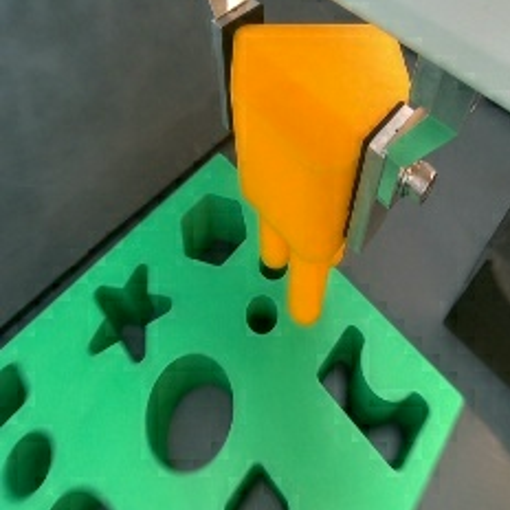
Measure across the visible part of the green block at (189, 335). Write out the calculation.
Physical span ≈ 24.8 cm
Edges: (20, 335), (398, 335)
Span in pixels = 398 - 20 = 378 px
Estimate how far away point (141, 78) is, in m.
0.312
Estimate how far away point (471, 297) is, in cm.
24.7
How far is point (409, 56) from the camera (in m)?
0.443
